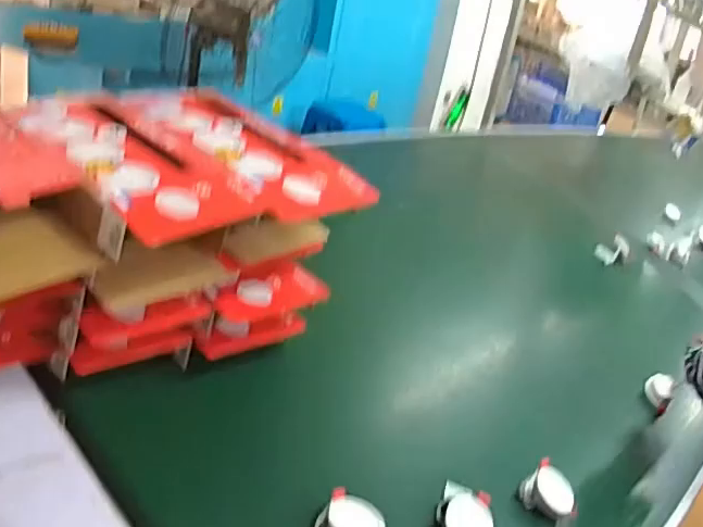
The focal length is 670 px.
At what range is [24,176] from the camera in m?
0.693

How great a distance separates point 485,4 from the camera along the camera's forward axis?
4435mm

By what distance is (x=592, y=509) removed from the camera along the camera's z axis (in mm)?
957

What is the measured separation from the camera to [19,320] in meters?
0.796

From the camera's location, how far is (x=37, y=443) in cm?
73.5

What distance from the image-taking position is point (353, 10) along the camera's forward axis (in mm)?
3582

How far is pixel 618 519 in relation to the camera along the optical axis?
38.60 inches

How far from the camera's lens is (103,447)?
77.4 centimetres
